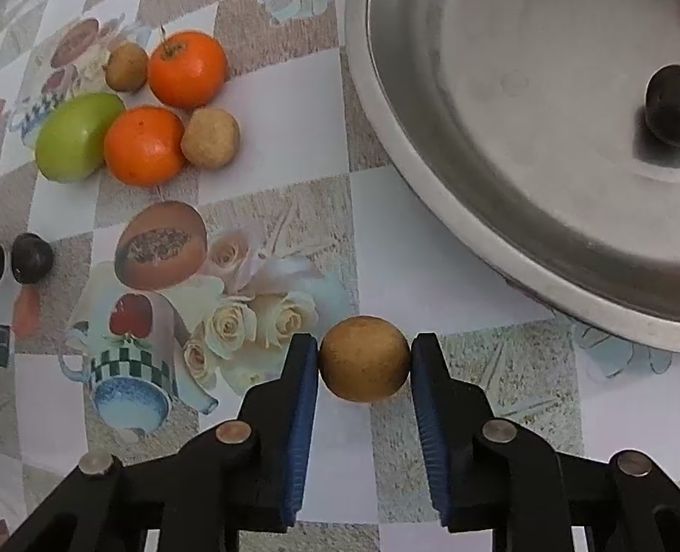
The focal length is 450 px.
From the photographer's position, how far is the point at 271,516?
68mm

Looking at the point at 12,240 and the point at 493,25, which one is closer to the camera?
the point at 493,25

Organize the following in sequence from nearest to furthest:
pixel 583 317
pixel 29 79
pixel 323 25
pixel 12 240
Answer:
pixel 583 317 → pixel 323 25 → pixel 12 240 → pixel 29 79

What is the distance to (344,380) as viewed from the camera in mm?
120

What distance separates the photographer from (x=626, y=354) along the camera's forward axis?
0.119 meters

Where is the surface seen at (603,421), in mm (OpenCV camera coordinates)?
(80, 47, 117)

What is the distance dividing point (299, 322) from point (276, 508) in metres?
0.091

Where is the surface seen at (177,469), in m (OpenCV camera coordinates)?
(-0.028, 0.034, 0.069)

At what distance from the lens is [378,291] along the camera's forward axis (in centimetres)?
14.9

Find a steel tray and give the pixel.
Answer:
[619,285]

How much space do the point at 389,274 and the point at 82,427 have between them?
157 millimetres

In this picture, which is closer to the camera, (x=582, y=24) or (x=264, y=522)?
(x=264, y=522)

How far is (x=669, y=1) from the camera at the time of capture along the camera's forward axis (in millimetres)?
130

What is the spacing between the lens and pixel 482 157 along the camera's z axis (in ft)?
0.463

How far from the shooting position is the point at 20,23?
0.299 metres

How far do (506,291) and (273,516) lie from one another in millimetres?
99

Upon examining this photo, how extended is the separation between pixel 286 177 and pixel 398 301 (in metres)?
0.065

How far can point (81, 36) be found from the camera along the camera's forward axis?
0.251 m
